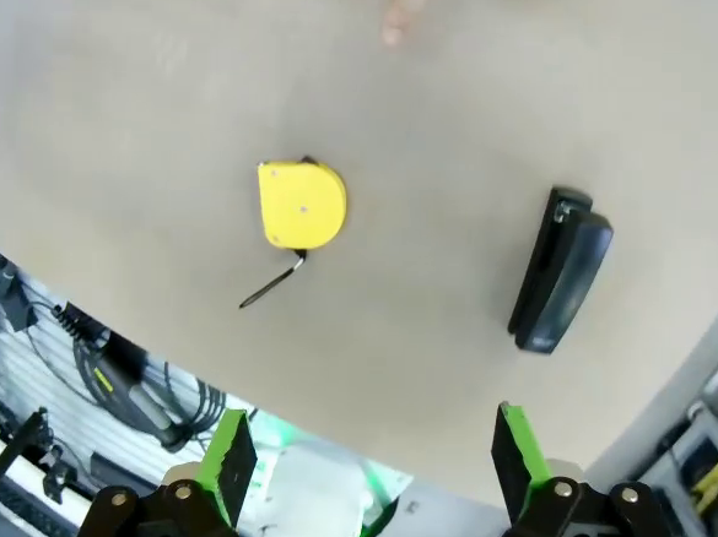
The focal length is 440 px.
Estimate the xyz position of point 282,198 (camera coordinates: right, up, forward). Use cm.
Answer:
(-5.1, 4.7, 29.3)

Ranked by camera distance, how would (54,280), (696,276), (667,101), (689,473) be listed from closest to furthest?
(667,101) → (696,276) → (54,280) → (689,473)

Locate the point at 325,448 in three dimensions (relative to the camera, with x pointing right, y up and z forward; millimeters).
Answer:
(-44, -236, 552)

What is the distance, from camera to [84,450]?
654 mm

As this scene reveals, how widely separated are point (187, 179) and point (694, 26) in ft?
1.361

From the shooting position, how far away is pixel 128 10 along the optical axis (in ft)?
0.872

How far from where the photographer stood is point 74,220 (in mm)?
335

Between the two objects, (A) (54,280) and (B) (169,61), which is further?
(A) (54,280)

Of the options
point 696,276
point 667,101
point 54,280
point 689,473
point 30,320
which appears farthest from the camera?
point 689,473

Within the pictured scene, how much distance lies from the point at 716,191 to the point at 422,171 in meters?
0.256

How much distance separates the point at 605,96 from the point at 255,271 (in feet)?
0.967

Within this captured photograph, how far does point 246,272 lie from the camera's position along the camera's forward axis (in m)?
0.341

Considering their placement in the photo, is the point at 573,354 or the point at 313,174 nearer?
the point at 313,174

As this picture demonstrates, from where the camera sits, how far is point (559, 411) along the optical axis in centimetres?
37.0

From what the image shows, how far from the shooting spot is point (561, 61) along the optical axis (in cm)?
26.3

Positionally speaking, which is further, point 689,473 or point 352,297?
point 689,473

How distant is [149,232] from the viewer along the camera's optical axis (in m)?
0.334

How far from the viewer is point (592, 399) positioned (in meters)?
0.363

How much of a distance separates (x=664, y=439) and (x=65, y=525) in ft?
7.002

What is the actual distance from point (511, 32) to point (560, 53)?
0.124ft

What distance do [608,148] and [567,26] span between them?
0.094 meters

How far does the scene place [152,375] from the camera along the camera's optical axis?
564mm

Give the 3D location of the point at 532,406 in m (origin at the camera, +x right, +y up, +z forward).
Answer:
(0.157, -0.125, 0.370)
